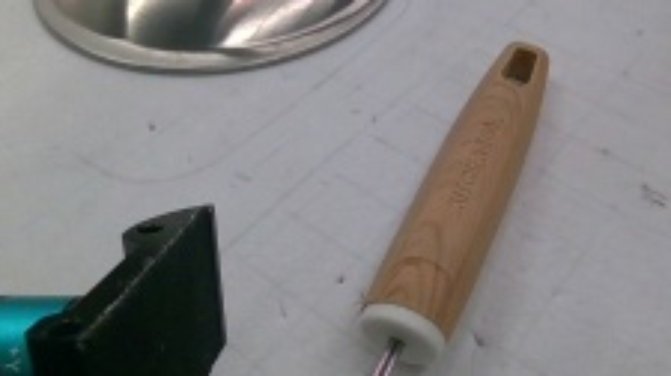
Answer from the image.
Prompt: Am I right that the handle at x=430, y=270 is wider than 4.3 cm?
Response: No

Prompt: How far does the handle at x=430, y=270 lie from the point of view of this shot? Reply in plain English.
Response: The distance between the lens and the handle at x=430, y=270 is 14.9 cm.

